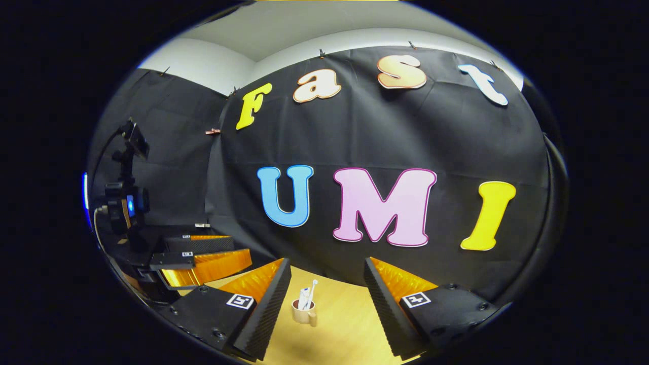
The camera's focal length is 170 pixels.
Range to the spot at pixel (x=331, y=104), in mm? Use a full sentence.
The spot at pixel (x=331, y=104) lies at roughly 579 mm from the camera.

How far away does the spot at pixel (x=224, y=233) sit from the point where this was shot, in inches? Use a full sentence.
From where the picture was taken, the spot at pixel (x=224, y=233) is about 34.1 in away.

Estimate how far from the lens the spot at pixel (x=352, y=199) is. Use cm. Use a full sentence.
The depth of the spot at pixel (x=352, y=199) is 55.8 cm.

